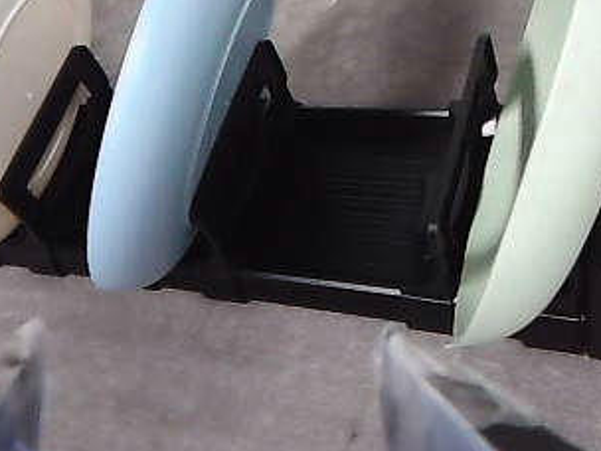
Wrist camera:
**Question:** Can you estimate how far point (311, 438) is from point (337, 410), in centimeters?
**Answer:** 1.7

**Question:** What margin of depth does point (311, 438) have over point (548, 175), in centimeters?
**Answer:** 14.3

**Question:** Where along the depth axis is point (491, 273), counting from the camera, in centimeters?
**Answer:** 27.4

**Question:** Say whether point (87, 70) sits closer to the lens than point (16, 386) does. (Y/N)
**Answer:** N

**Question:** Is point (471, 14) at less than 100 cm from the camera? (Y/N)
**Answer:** Y

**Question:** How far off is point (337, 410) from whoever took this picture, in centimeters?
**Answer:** 40.6

